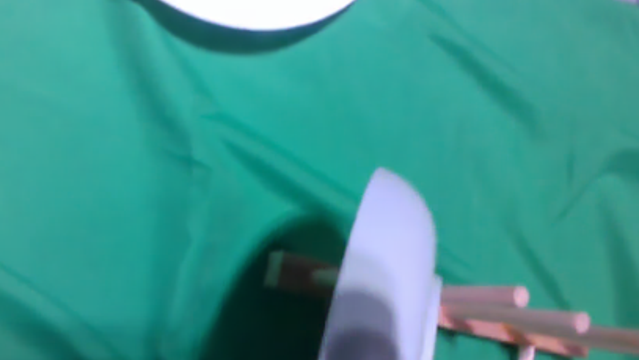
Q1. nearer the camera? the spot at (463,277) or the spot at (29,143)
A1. spot at (29,143)

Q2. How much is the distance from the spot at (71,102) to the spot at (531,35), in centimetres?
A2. 29.1

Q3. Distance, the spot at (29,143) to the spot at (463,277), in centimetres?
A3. 25.4

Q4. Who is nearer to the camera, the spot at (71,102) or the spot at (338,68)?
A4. spot at (71,102)

